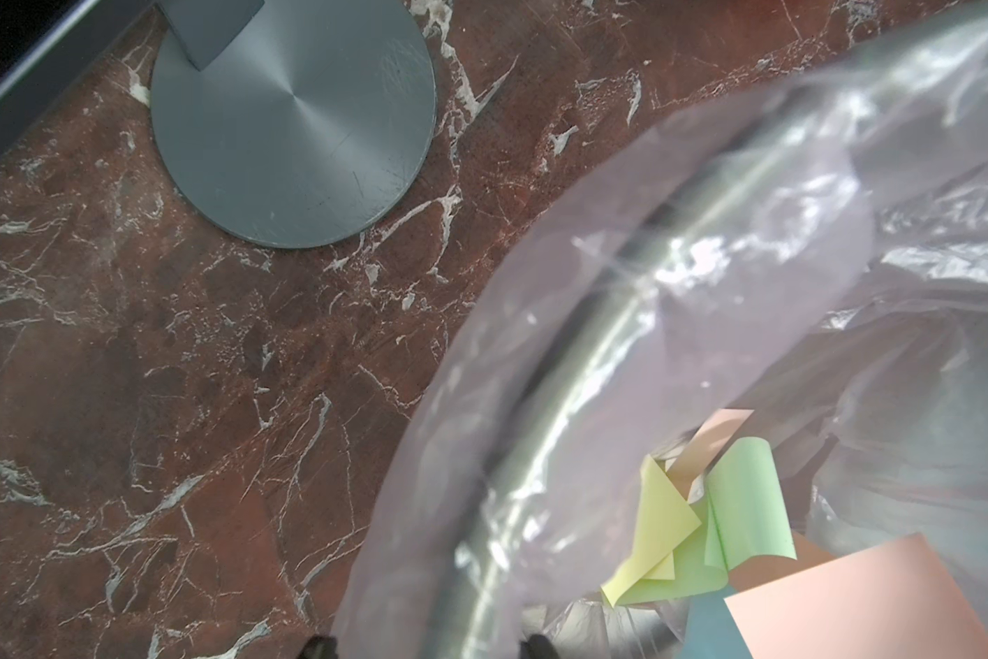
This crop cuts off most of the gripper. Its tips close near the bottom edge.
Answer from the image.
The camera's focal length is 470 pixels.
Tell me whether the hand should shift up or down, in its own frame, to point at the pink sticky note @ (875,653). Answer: down
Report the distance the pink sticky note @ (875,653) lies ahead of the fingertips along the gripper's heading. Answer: 1.9 inches
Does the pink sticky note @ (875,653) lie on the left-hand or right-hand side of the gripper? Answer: right
